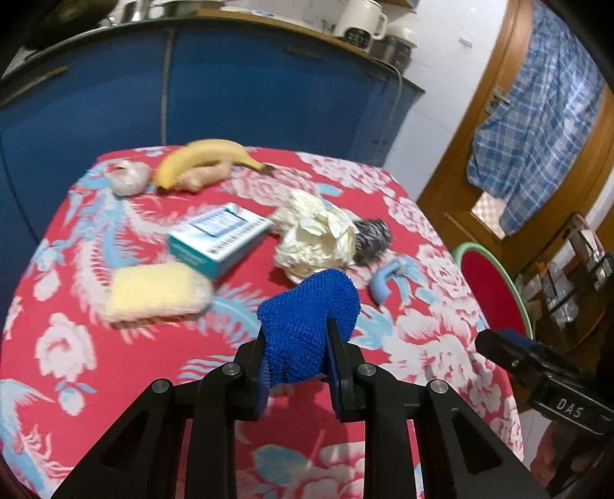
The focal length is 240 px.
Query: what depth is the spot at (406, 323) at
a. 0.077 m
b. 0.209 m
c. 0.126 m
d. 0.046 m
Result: b
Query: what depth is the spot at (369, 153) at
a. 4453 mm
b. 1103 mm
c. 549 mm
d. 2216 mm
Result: b
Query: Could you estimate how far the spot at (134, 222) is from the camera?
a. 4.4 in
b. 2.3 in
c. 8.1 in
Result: c
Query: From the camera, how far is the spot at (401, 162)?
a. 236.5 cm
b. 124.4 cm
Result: b
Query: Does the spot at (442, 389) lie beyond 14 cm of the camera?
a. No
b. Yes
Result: a
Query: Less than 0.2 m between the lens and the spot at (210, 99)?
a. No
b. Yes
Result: a
